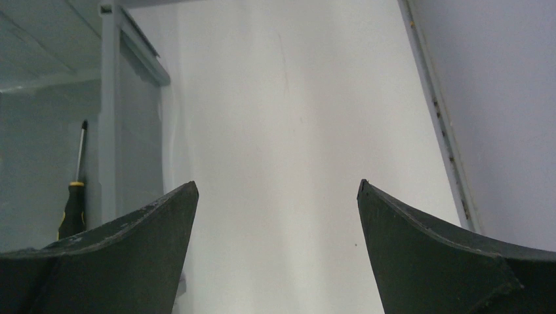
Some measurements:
> Compute the depth of the screwdriver at column 73, row 206 in camera coordinates. Report lengths in centimeters.
39.5cm
> how far is it the screwdriver at column 73, row 206 to the spot at column 428, row 78
Report lengths in centimeters.
58.9cm
> checking depth order, the spot at column 428, row 78 or the spot at column 397, row 259 nearer the camera?
the spot at column 397, row 259
> If you measured from the camera, would the spot at column 467, row 234 or the spot at column 395, row 183 be closer?
the spot at column 467, row 234
> Report the point-to-point distance between the spot at column 447, row 175 and the spot at column 499, row 90. Report lengths in centimeters.
13.5cm
> am i right that the spot at column 447, row 175 is further from camera than the spot at column 499, row 90
Return a boolean.
true
> Under 18cm from the camera, the spot at column 358, row 299? Return a boolean.
false
> Please compute the straight-line distance between the spot at column 395, row 183 and the spot at column 397, row 259. Report lengths in centimeters.
35.2cm
